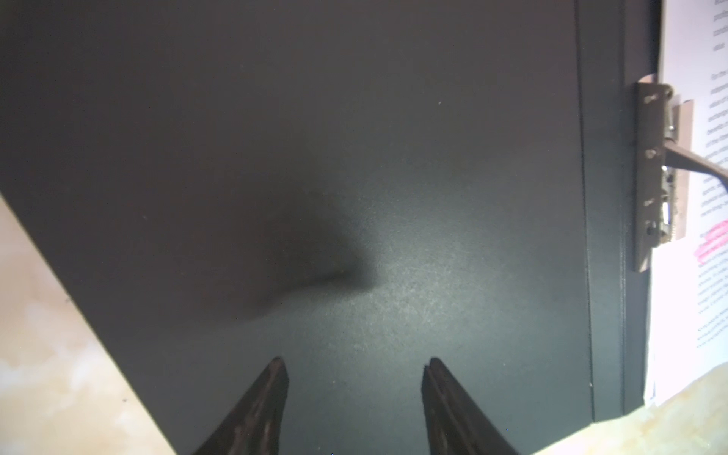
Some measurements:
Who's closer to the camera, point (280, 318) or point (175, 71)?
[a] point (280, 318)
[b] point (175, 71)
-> b
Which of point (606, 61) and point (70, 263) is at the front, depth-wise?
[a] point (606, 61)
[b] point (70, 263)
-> b
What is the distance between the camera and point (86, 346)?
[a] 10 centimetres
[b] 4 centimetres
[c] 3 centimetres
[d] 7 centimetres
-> a
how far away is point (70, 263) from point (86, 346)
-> 3 centimetres
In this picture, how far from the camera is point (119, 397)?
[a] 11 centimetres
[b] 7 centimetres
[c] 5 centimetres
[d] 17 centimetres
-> a
